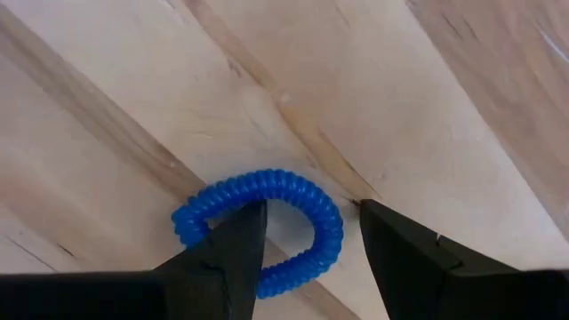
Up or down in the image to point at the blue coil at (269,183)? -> up
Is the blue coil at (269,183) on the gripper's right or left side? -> left
